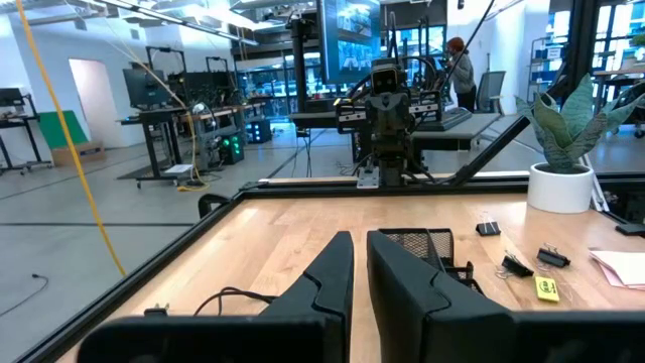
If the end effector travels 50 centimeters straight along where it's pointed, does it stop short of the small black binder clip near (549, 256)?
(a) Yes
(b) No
(b)

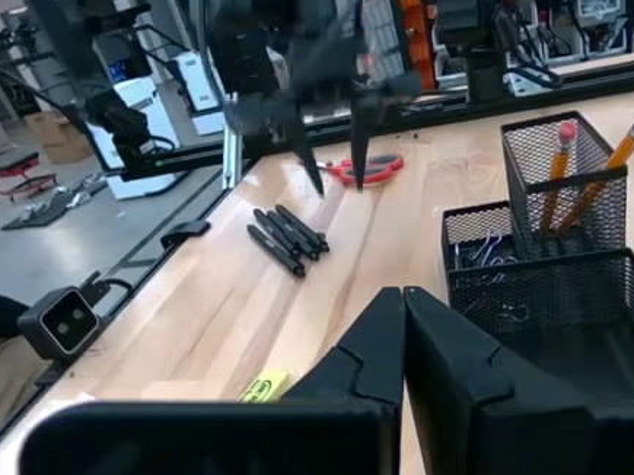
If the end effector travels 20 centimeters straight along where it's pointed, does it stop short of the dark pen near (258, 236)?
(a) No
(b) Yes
(b)

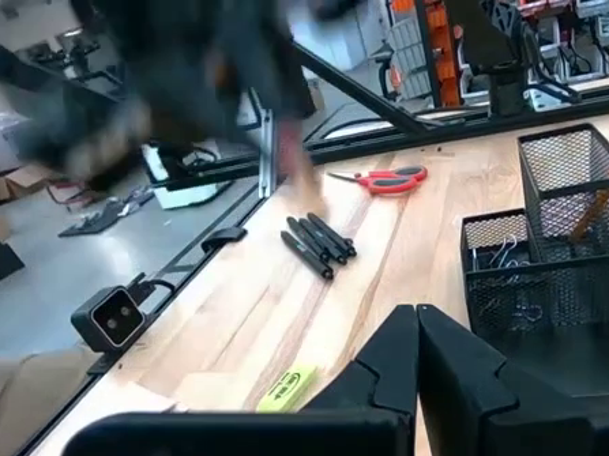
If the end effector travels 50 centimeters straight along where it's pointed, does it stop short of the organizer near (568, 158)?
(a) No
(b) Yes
(a)

